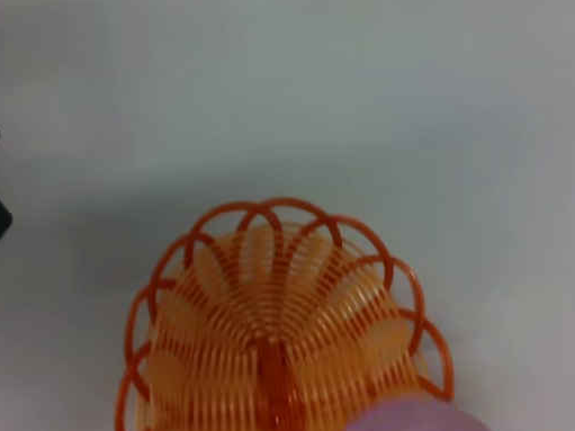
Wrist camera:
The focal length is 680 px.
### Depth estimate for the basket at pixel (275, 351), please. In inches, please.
11.6

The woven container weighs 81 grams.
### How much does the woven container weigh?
It weighs 81 grams.

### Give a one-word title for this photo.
Basket

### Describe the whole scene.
An orange and tan woven basket with a looped rim sits on a plain pale grey surface, partly cut off by the bottom of the photo. A blurry pinkish-purple shape pokes in at the bottom edge, and a small dark shape shows at the left edge.

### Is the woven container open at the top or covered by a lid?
It is open at the top, with no lid over it.

